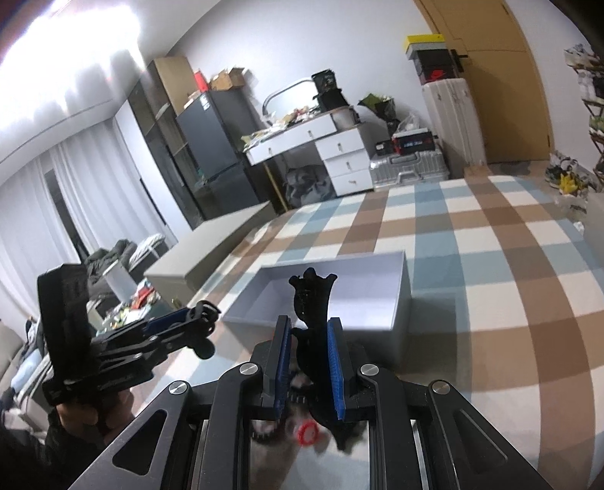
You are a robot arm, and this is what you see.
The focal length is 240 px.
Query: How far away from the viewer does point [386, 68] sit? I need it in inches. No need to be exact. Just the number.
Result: 56
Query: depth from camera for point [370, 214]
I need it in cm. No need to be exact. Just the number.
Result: 47
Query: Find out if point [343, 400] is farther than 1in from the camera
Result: yes
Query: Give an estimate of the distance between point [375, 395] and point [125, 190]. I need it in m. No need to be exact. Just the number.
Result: 3.82
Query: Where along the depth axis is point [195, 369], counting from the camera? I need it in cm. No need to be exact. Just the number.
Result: 27
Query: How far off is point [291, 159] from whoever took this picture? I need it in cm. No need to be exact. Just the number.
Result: 227
